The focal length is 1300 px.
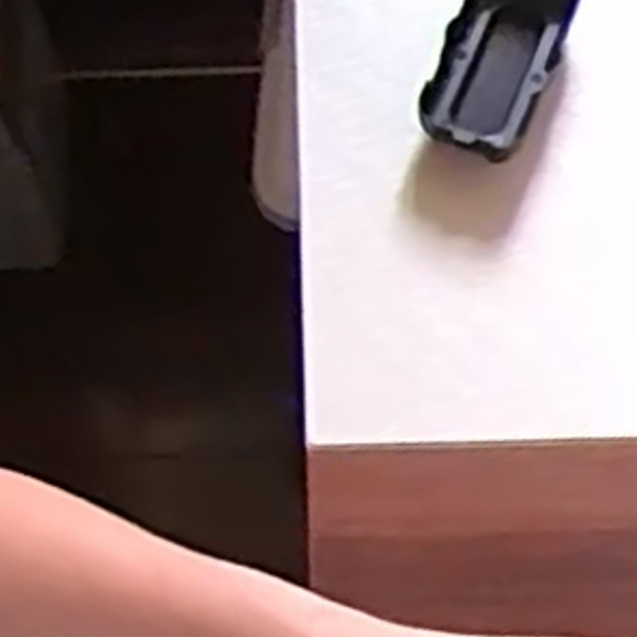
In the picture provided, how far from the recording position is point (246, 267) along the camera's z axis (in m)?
1.44

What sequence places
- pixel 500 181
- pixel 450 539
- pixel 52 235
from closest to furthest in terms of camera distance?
pixel 450 539, pixel 500 181, pixel 52 235

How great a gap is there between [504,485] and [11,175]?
78.2 cm

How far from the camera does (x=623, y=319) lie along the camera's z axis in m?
0.59

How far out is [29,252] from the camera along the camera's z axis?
134.5 cm

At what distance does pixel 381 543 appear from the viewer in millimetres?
527

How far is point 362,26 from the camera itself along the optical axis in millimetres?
639

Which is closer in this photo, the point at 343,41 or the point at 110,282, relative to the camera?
the point at 343,41

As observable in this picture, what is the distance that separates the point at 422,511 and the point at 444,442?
0.03 m

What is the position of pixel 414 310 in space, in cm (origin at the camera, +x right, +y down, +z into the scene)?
(4.2, -0.3, 57.4)

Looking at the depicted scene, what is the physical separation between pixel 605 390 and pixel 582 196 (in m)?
0.10

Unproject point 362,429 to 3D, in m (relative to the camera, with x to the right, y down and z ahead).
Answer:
(0.018, 0.046, 0.545)

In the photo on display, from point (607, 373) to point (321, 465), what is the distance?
0.13 metres

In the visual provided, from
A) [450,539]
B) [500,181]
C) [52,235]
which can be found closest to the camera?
[450,539]

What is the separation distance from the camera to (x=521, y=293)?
22.67 inches

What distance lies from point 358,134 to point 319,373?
124 mm

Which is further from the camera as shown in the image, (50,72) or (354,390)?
(50,72)

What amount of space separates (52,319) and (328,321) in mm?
865

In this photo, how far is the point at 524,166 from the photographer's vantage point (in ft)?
1.98

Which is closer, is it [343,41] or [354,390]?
[354,390]

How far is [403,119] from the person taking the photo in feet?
2.00

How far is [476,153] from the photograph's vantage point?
59.9 cm

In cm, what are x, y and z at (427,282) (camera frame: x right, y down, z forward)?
(4.9, -1.6, 58.2)
